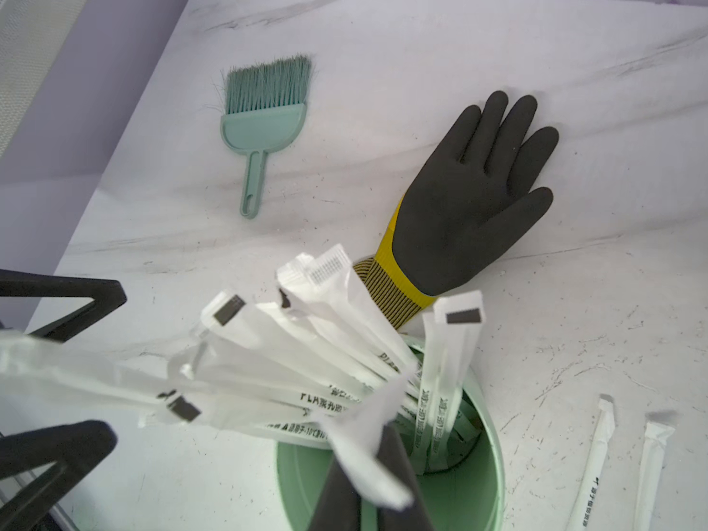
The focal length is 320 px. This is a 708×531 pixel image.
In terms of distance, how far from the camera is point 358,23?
0.392m

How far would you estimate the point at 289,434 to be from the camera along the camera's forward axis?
141mm

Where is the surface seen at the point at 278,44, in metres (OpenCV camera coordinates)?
(-0.099, -0.274, 0.428)

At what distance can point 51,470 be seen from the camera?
0.121 meters

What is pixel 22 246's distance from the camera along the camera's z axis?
0.459 m

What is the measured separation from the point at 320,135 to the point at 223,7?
0.283 m

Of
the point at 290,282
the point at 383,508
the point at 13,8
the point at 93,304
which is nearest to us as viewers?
the point at 383,508

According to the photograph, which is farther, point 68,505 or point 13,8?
point 68,505

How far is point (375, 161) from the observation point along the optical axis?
34.8 cm

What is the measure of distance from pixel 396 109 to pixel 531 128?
13.9cm

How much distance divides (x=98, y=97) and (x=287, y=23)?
11.56 inches

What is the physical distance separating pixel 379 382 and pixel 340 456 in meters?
0.066

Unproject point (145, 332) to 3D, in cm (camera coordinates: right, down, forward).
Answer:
(-25.5, 7.6, 40.6)

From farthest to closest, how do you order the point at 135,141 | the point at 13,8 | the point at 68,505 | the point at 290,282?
1. the point at 135,141
2. the point at 68,505
3. the point at 13,8
4. the point at 290,282

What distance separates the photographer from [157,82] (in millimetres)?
495

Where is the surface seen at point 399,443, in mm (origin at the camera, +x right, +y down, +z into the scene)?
(12, 44, 85)

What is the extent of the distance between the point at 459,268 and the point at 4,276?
0.291 m

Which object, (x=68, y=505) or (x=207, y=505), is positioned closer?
(x=207, y=505)

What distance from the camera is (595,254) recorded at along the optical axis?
264 millimetres

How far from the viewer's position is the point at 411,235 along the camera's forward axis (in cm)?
29.8

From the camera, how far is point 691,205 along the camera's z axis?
24.8 cm

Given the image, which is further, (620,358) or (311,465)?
(620,358)

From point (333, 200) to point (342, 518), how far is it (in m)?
0.314
